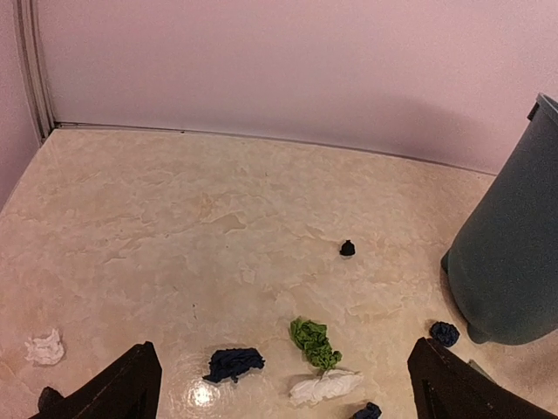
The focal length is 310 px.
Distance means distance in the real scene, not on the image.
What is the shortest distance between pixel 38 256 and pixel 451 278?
52.2 centimetres

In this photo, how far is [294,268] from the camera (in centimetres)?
35.9

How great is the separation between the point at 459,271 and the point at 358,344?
163mm

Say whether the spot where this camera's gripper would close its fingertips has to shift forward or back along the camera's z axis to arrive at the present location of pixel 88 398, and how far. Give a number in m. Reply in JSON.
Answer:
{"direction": "back", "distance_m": 0.036}

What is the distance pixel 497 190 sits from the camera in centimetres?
29.2

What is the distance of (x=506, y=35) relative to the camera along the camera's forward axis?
415 mm

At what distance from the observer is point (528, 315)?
25.2cm

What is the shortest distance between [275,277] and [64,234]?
26.5cm

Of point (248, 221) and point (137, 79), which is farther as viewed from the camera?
point (137, 79)

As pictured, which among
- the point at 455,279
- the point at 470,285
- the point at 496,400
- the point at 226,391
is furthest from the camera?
the point at 455,279

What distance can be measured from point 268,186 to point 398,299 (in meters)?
0.24

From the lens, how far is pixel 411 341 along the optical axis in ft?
1.04

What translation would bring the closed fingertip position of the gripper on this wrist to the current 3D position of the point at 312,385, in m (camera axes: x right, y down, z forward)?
(0.030, 0.116, 0.166)

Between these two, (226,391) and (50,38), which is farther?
(50,38)

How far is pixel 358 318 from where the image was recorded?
328 millimetres

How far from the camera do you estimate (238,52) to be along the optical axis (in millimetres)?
436

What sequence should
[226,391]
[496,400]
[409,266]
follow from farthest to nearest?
[409,266] → [226,391] → [496,400]

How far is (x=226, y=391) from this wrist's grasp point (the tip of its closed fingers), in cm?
19.7

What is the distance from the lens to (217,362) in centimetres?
25.0

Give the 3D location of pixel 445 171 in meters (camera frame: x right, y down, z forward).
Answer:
(0.361, -0.084, 0.600)

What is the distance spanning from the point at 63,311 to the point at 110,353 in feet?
0.24

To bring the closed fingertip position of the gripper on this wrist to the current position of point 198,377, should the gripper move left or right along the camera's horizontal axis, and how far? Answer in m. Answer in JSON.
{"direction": "left", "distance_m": 0.077}

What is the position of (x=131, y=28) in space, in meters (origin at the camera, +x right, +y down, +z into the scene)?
(-0.228, -0.279, 0.378)

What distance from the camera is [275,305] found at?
0.32 meters

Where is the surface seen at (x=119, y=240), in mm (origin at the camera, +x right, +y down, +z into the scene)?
(-189, 36, 330)

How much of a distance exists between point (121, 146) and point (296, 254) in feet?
1.05

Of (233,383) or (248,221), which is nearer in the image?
(233,383)
